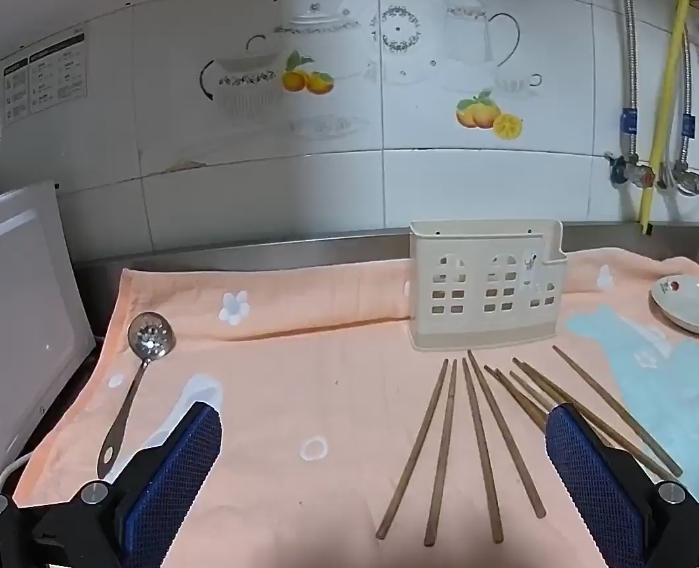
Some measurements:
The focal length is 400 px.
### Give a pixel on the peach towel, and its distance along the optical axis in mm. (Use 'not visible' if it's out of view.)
column 281, row 381, 431 mm

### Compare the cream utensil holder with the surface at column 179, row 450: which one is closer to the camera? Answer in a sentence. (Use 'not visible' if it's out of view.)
The surface at column 179, row 450 is closest.

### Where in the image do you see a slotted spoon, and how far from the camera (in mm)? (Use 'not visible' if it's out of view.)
column 137, row 381, 434 mm

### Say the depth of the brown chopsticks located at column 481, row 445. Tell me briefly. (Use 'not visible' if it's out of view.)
Estimated at 319 mm.

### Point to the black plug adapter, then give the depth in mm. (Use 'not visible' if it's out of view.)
not visible

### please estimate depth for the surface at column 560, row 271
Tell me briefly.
440 mm or so.

